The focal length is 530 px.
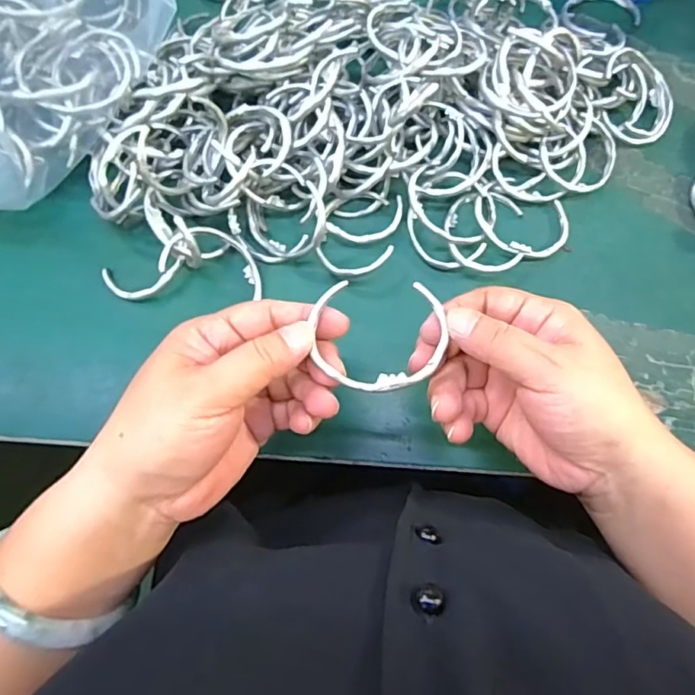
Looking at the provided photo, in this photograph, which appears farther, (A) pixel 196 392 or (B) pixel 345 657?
(A) pixel 196 392

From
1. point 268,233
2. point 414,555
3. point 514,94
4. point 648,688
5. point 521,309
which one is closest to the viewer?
point 648,688

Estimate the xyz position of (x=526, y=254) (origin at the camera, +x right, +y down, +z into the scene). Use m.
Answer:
(0.122, -0.063, 0.339)

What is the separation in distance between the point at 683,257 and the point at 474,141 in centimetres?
16.7

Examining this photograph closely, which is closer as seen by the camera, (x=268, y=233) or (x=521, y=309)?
(x=521, y=309)

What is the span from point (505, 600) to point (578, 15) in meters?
0.441

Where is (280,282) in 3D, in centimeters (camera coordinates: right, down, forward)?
(-4.3, -4.6, 36.3)

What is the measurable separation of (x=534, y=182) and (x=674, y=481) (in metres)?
0.219

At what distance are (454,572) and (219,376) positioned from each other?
0.400ft

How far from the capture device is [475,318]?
0.807 ft

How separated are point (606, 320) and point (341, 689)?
0.861ft

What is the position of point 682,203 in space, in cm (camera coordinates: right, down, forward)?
(24.2, -10.3, 34.3)

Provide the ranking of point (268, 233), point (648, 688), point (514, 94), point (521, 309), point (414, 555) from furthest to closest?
point (268, 233), point (514, 94), point (521, 309), point (414, 555), point (648, 688)

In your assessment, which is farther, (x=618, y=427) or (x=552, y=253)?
(x=552, y=253)

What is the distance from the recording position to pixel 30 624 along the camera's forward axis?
243 mm

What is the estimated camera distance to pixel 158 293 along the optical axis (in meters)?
0.368

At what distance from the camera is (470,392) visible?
10.62 inches

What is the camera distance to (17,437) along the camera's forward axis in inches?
14.10

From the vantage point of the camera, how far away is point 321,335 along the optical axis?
267 mm

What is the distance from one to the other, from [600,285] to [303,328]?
0.212 m

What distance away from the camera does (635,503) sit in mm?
232

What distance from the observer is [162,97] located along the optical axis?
0.356 metres

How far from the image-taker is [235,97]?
391 mm
